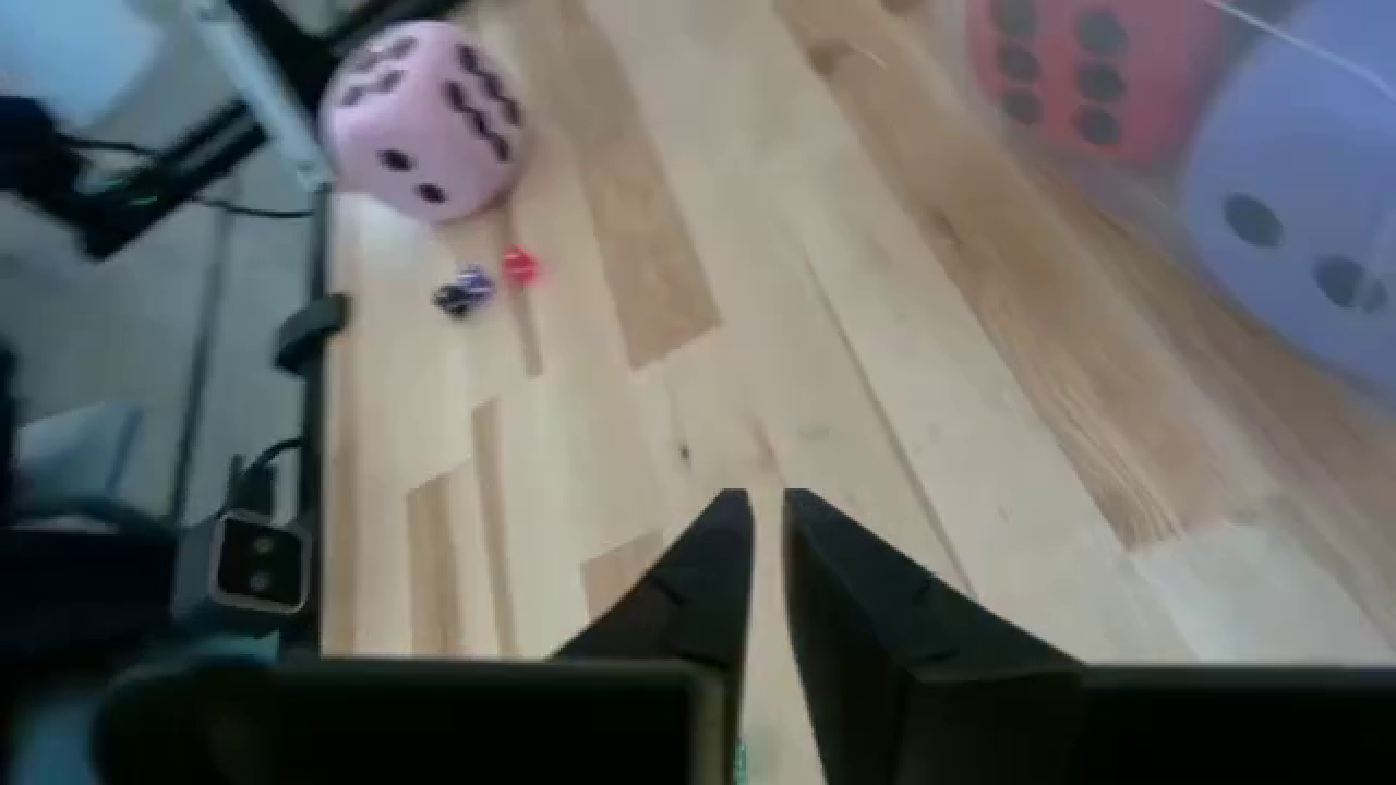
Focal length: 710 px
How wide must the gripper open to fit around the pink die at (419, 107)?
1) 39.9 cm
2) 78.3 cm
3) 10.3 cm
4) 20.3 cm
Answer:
3)
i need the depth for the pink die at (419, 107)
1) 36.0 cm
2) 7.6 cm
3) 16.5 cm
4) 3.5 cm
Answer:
1)
